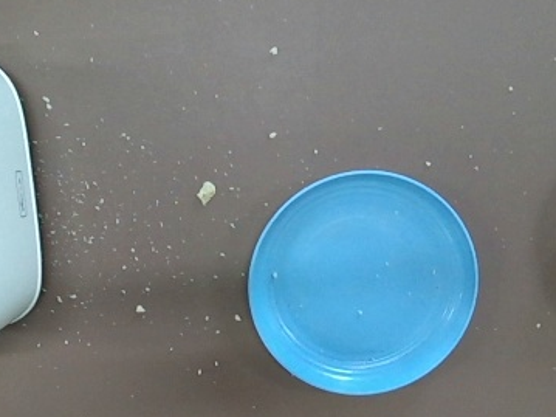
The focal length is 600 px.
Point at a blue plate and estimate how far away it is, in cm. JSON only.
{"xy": [361, 286], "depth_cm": 53.4}
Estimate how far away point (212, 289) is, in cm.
54.2
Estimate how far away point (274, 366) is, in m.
0.56
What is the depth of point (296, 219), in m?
0.52
